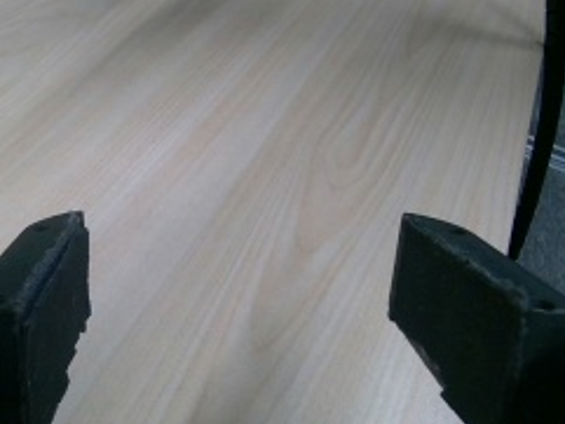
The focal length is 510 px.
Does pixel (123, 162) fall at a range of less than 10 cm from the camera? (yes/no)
no
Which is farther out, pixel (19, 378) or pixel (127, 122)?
pixel (127, 122)
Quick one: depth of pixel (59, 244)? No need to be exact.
8 cm
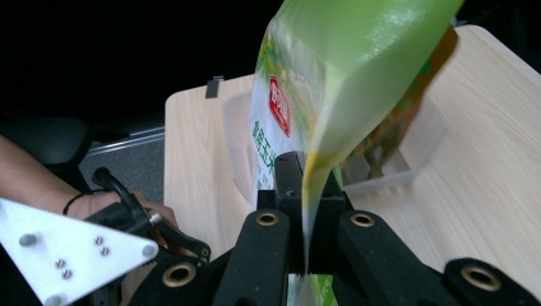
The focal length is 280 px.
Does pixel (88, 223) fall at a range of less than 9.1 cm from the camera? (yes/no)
no
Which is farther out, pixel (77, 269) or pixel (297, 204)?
pixel (77, 269)
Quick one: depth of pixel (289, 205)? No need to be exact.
8 cm
